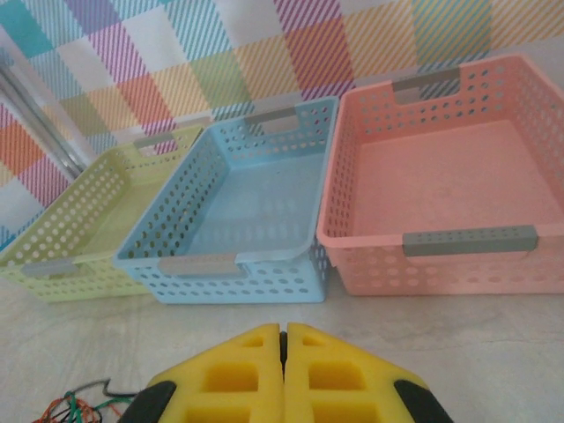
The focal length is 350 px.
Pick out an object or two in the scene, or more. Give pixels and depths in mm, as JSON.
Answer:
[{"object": "blue basket", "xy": [219, 264], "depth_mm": 290}]

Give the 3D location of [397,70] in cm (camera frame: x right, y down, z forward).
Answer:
(16.9, -20.2, 48.8)

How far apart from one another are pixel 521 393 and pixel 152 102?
671 millimetres

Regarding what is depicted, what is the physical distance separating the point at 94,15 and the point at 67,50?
110 mm

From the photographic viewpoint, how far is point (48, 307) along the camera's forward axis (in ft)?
1.51

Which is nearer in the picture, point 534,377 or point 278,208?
point 534,377

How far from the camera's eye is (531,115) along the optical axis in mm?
371

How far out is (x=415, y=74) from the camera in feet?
1.59

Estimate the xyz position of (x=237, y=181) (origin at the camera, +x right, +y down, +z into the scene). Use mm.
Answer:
(-63, -48, 543)

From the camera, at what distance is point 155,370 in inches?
12.96

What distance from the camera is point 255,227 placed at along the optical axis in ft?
1.45

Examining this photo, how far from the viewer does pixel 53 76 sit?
26.90 inches

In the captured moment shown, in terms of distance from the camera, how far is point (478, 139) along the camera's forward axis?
16.82 inches

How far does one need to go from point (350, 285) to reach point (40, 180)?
2.557ft

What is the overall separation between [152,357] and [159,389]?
319mm

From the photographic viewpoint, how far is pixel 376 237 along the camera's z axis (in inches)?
9.86

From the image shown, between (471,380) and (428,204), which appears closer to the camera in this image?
(471,380)

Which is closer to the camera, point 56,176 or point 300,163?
point 300,163
